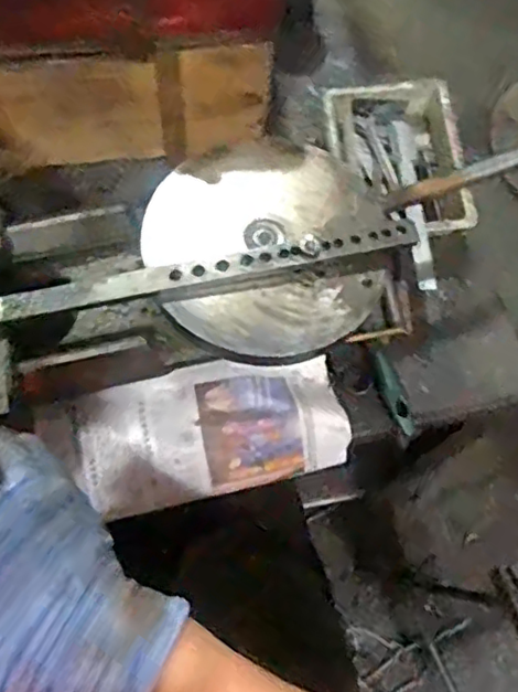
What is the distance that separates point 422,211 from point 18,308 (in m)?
0.383

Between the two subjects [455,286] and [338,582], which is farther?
[338,582]

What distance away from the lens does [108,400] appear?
22.87 inches

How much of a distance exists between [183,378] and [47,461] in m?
0.255

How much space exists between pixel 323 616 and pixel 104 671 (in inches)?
14.13

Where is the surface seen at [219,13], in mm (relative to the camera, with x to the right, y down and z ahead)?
(-32, -276, 546)

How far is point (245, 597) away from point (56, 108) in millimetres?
473

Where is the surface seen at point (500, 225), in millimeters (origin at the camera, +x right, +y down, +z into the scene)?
(481, -243, 1402)

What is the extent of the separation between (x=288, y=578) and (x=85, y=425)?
22.5cm

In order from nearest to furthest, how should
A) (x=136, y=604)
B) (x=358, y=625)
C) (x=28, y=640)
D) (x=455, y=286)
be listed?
(x=28, y=640) → (x=136, y=604) → (x=455, y=286) → (x=358, y=625)

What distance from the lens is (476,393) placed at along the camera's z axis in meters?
0.663

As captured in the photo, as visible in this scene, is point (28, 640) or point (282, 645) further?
point (282, 645)

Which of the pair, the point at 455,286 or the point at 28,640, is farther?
the point at 455,286

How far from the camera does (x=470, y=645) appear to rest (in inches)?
48.86

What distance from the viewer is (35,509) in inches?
11.78

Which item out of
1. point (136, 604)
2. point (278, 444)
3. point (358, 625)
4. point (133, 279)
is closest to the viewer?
point (136, 604)

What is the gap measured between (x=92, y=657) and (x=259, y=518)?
350 millimetres

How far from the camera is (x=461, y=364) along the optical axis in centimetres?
66.2

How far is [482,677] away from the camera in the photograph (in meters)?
1.236

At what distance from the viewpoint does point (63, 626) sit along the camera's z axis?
11.58 inches

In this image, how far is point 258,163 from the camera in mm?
558

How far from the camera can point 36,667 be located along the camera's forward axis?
28.9cm

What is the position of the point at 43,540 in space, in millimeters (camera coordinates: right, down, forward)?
(-92, 82, 295)
